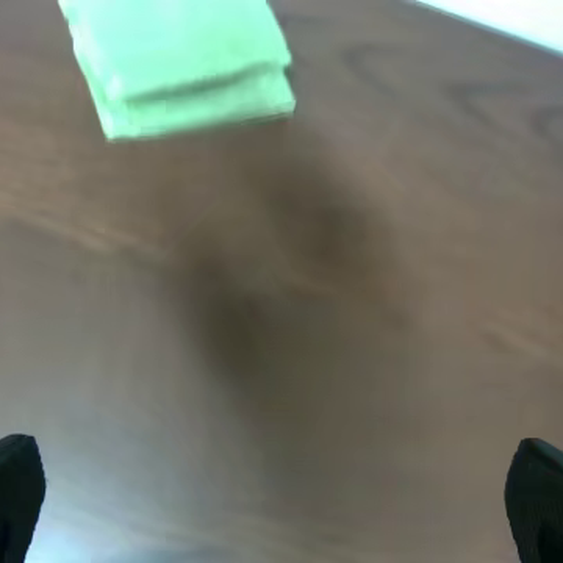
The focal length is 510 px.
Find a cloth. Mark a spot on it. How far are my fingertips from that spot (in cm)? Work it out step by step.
Where the fingertips would meet: pixel (264, 462), depth ≈ 9.5 cm
Cloth: pixel (183, 60), depth ≈ 38.3 cm
Forward = object depth - fingertip depth = 38.3 - 9.5 = 28.8 cm
Right of the fingertips ≈ -6.4 cm
Down from the fingertips ≈ -20.2 cm
Total distance = √(forward² + right² + down²) = √(28.8² + (-6.4)² + (-20.2)²) = 35.8 cm
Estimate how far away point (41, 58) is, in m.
0.406
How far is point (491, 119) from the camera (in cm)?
49.6
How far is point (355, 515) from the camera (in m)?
0.353
